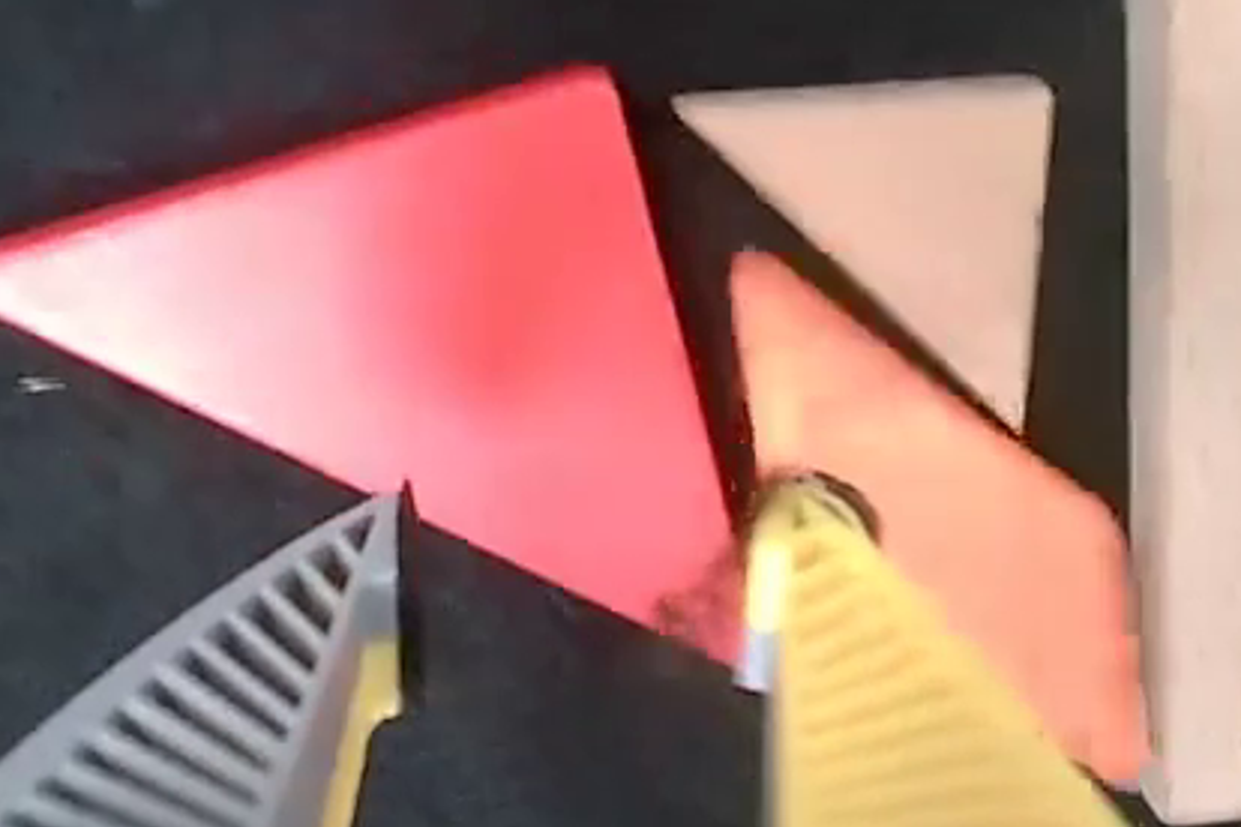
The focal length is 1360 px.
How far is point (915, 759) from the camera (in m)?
0.09
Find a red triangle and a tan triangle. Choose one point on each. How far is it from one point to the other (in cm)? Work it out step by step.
Red triangle: at (397, 301), depth ~ 13.0 cm
Tan triangle: at (909, 181), depth ~ 13.4 cm
Difference in the image plane ~ 5.2 cm
Depth difference = 13.4 - 13.0 = 0.4 cm
Total distance = sqrt(difference in the image plane**2 + depth difference**2) = sqrt(5.2**2 + 0.4**2) = 5.2 cm
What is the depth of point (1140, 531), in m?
0.15
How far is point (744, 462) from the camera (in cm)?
14.7
